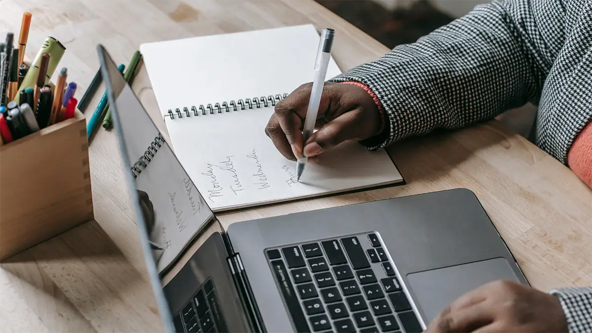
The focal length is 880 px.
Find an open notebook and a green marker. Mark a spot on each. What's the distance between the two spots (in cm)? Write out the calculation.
Open notebook: pixel (241, 115), depth ≈ 90.3 cm
Green marker: pixel (128, 80), depth ≈ 92.6 cm
Gap in the image plane ≈ 12.7 cm
Depth gap = 92.6 − 90.3 = 2.3 cm
Distance = √(gap in the image plane² + depth gap²) = √(12.7² + 2.3²) = 12.9 cm
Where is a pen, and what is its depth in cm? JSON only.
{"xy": [316, 92], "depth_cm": 84.1}
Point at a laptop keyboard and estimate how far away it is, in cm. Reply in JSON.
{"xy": [343, 286], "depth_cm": 74.2}
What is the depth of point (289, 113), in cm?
85.4
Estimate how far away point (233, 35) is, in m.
1.014
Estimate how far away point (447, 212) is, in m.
0.815
